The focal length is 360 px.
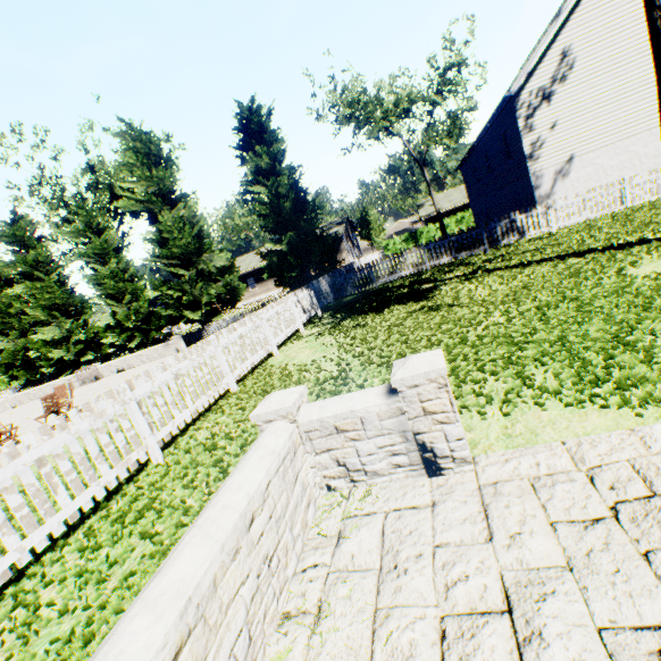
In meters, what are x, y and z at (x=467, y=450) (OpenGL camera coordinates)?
(1.14, -0.99, -2.98)

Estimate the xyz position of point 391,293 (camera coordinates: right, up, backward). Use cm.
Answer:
(238, 143, -1421)

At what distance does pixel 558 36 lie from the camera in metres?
14.7

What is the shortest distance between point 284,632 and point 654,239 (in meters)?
10.6

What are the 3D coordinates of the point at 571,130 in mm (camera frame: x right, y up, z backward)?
(10202, 8457, -15329)

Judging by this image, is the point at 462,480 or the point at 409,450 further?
the point at 409,450

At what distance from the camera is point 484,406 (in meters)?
3.97

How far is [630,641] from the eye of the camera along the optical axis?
159cm

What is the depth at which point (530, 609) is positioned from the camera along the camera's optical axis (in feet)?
6.10

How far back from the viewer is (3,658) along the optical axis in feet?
9.75

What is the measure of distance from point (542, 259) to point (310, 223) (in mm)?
13636

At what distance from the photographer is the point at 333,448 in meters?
3.32

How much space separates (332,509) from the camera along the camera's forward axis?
10.4ft

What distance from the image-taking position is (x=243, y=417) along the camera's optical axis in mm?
6583

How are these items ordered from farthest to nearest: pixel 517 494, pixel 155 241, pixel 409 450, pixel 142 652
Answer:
1. pixel 155 241
2. pixel 409 450
3. pixel 517 494
4. pixel 142 652

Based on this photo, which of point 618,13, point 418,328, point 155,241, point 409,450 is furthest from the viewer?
point 155,241

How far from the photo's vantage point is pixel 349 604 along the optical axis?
88.8 inches

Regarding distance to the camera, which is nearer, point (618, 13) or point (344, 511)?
point (344, 511)

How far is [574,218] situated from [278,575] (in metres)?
17.5

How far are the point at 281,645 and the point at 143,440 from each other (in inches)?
176

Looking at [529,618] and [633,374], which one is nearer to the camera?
[529,618]

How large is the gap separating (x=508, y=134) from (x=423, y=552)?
65.9 feet

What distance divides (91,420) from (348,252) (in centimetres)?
3892
